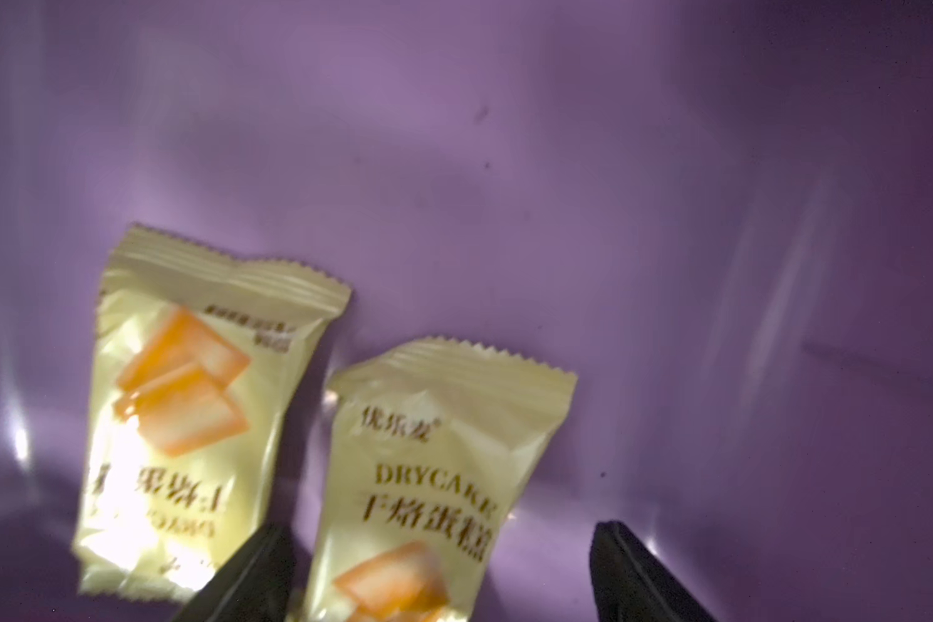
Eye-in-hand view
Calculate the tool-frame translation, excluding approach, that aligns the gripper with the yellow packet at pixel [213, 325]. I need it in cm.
Move the gripper 5.3 cm to the left and 4.3 cm up.

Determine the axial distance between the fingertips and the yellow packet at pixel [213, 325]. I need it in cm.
Looks like 2.4 cm.

